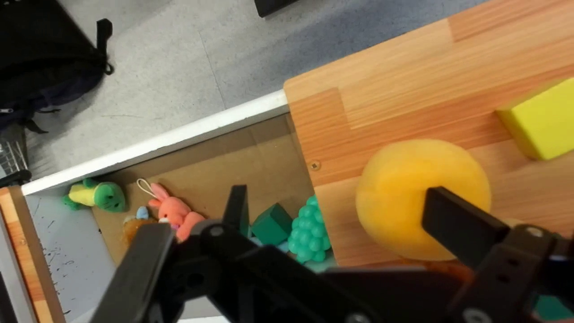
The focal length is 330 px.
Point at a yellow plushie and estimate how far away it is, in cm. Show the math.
Pixel: (415, 165)
Endpoints: (384, 246), (458, 146)
Size in the image = √((458 − 384)² + (246 − 146)²) = 124 px
Physical size ≈ 6.3 cm
Distance = focal length × physical size ÷ size in the image = 330 × 6.3 ÷ 124 = 16.8 cm
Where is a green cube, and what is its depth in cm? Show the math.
Pixel: (271, 224)
Endpoints: (261, 213), (284, 240)
Size in the image = √((284 − 261)² + (240 − 213)²) = 35 px
Physical size ≈ 3.6 cm
Distance = focal length × physical size ÷ size in the image = 330 × 3.6 ÷ 35 = 33.9 cm
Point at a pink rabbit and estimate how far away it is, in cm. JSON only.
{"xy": [176, 213], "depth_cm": 36.0}
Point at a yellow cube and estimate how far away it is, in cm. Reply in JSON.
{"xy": [539, 119], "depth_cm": 15.4}
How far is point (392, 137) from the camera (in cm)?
20.7
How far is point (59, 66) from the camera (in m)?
0.908
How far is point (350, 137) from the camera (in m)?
0.216
